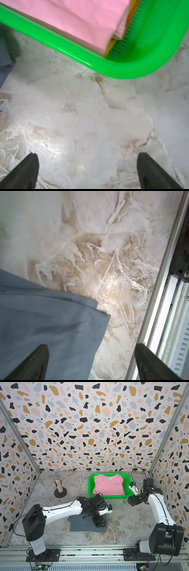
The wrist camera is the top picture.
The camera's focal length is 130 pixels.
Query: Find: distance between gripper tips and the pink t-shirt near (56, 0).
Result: about 187 mm
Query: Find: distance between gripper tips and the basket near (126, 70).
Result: about 94 mm
